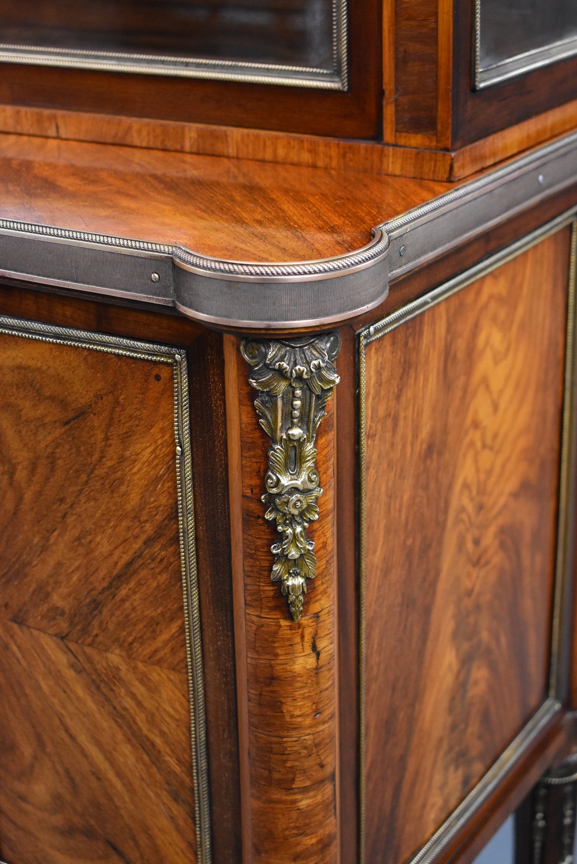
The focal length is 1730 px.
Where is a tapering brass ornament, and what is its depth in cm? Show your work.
Pixel: (292, 446)
Edges: (292, 339), (295, 620)
Size in pixels = sqrt((295 - 292)**2 + (620 - 339)**2) = 281 px
Physical size ~ 14.5 cm
Depth = focal length * physical size / size in pixels = 1730 * 14.5 / 281 = 89.3 cm
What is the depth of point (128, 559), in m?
1.003
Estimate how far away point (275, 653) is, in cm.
95.2
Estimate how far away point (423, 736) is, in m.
1.138
